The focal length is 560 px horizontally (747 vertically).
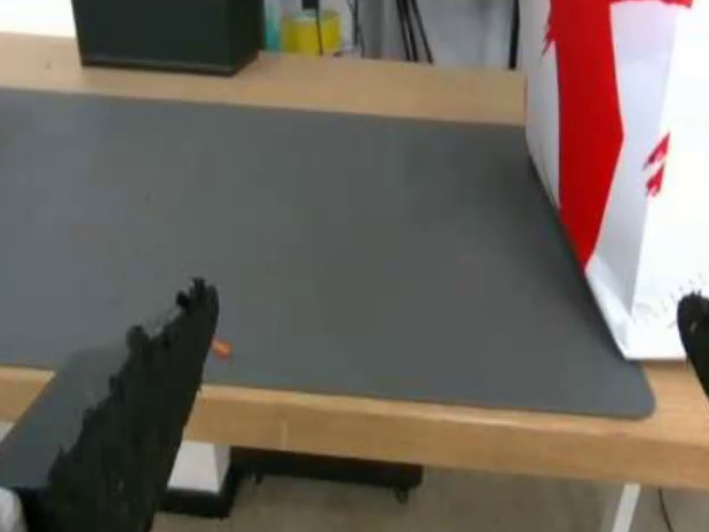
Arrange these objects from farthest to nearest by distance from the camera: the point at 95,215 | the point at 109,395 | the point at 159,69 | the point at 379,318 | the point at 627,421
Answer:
the point at 159,69
the point at 95,215
the point at 379,318
the point at 627,421
the point at 109,395

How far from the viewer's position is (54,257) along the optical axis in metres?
0.382

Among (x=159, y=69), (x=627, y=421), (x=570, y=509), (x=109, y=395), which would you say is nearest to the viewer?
(x=109, y=395)

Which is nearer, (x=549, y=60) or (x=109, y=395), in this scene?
(x=109, y=395)

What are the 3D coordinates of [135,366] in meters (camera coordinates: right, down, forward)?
(-0.035, 0.012, 0.091)

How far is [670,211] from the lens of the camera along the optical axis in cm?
27.1

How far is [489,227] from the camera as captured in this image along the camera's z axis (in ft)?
1.431

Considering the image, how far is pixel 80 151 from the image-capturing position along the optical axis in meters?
0.526

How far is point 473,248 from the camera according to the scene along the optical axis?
1.343ft

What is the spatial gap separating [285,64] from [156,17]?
0.167 m

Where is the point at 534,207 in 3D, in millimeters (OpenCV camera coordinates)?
(154, -37, 468)

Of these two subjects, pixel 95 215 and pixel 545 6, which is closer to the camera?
pixel 545 6

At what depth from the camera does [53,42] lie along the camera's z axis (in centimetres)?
82.7

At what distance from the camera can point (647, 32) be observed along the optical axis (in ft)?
0.847

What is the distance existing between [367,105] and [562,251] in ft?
1.055

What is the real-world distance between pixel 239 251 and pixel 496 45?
2.933 m

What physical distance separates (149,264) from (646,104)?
30.5 cm

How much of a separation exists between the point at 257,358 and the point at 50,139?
34.8 cm

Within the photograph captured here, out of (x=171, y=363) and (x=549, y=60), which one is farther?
(x=549, y=60)

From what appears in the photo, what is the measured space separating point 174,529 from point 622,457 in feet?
4.357

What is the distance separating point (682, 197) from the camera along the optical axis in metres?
0.268

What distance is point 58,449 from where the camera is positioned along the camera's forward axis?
0.075 m

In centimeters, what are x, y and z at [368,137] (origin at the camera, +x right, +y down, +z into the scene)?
(1.5, -9.8, 58.3)
